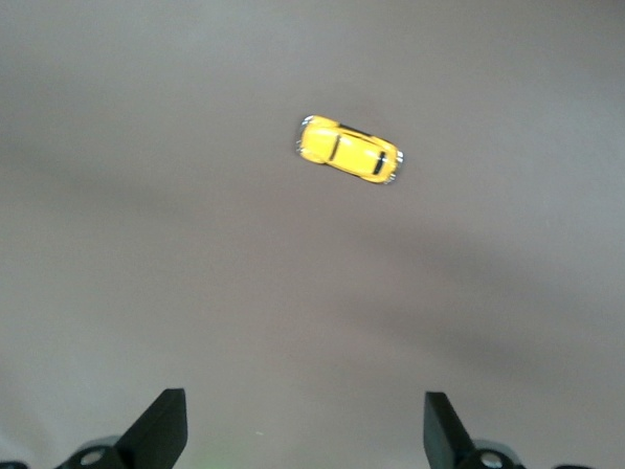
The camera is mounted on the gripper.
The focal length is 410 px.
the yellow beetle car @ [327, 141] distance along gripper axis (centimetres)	27
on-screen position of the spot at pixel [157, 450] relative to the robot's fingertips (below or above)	below
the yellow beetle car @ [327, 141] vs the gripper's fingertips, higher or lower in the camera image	higher
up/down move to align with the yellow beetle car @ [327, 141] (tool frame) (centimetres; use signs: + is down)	-14
